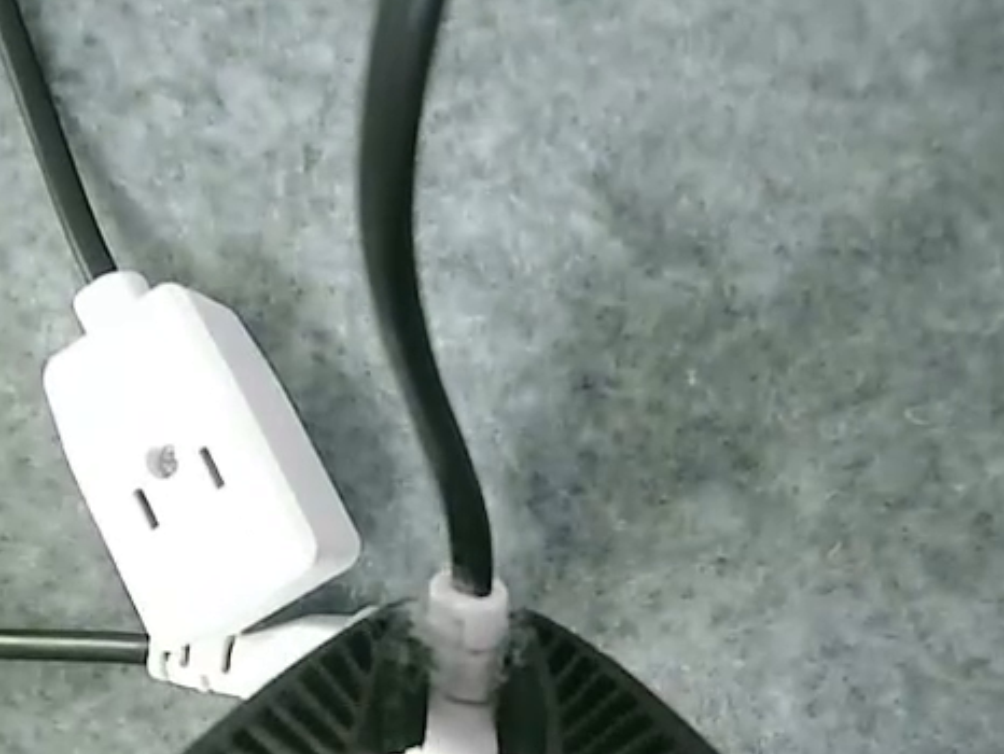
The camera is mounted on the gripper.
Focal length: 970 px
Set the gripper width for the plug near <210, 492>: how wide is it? About 3.3 cm, judging by the image.
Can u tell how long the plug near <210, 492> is Roughly 5.8 cm at its longest.
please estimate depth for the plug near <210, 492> Somewhere near 14.0 cm.
